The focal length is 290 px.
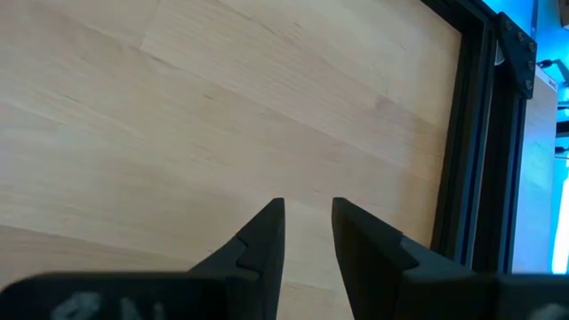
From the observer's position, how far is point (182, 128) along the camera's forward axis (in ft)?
0.51

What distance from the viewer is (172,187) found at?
0.490ft

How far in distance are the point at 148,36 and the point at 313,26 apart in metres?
0.11

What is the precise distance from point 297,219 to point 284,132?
2.17 inches

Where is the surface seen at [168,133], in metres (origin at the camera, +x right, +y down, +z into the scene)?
(-0.060, -0.014, 0.151)

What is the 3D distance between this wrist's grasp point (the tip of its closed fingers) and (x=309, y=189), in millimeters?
76

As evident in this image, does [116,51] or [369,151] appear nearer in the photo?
[116,51]

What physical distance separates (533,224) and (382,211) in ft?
0.70

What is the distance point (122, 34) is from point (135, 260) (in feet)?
0.37

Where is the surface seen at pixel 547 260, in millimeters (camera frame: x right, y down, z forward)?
(283, 106, 304)

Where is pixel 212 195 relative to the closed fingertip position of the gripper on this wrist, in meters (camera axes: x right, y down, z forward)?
(-0.049, 0.000, 0.049)

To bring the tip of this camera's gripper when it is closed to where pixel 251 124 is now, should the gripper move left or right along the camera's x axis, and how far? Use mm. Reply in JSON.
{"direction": "left", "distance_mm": 29}

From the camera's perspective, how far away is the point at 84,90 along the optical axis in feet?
0.45

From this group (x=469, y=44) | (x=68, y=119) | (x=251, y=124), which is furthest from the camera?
(x=469, y=44)

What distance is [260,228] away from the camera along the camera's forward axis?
0.249 feet

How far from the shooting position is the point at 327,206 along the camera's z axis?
190mm

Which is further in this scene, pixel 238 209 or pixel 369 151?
pixel 369 151

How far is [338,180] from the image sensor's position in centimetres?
19.5

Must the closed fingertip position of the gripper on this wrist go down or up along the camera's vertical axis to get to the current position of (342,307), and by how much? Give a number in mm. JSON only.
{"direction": "down", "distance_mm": 78}

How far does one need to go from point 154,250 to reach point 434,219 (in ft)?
0.68

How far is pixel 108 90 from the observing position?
140mm

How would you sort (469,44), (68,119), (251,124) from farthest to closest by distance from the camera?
(469,44), (251,124), (68,119)

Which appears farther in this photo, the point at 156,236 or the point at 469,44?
the point at 469,44

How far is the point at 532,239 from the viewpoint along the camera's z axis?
29.4 centimetres

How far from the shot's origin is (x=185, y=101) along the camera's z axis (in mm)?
156

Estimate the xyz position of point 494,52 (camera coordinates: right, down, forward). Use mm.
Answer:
(195, -99, 261)

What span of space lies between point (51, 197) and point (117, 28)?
0.287 ft
